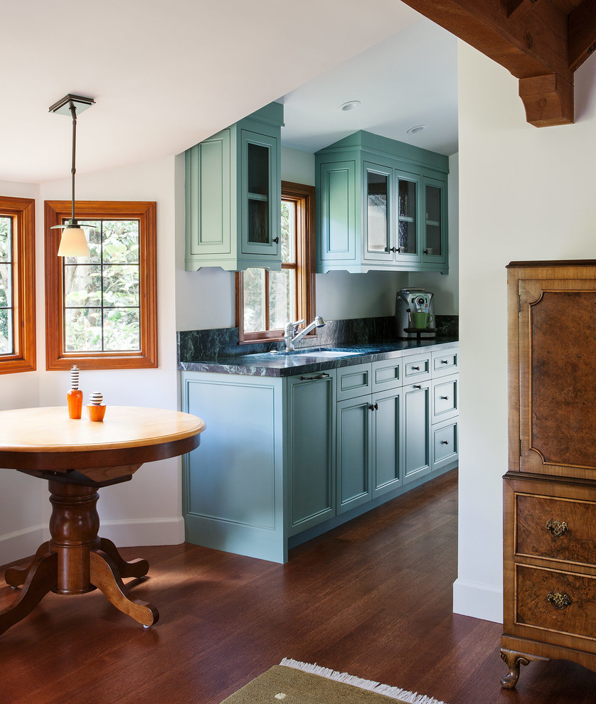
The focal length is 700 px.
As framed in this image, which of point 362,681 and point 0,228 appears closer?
point 362,681

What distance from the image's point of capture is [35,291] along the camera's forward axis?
3.71m

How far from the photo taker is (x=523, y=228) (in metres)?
2.86

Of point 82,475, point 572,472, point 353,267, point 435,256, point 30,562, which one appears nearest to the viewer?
point 572,472

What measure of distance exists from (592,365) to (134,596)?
7.16ft

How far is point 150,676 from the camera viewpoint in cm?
252

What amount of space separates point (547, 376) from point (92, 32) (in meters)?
1.99

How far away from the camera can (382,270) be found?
5258 mm

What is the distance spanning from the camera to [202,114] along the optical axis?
11.2 ft

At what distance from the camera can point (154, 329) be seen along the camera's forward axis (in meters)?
3.86

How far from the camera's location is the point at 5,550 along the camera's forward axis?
3.60 m

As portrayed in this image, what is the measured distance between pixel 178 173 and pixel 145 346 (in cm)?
97

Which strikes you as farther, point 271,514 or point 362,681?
point 271,514

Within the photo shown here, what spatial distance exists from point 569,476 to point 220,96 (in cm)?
224

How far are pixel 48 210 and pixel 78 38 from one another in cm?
139

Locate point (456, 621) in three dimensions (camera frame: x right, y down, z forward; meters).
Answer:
(0.67, 1.14, 2.96)

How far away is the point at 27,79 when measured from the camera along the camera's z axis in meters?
2.68

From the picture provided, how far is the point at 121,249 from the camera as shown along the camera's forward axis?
12.6 ft

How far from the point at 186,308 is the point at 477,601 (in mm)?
2125

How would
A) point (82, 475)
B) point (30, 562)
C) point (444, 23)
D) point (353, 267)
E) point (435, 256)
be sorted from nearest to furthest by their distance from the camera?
point (444, 23) < point (82, 475) < point (30, 562) < point (353, 267) < point (435, 256)

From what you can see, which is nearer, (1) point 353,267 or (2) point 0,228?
(2) point 0,228

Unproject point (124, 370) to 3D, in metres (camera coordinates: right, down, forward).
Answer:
(-0.95, 0.10, 3.84)

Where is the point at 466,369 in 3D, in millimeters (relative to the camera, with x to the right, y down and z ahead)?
(726, 75, 3018)
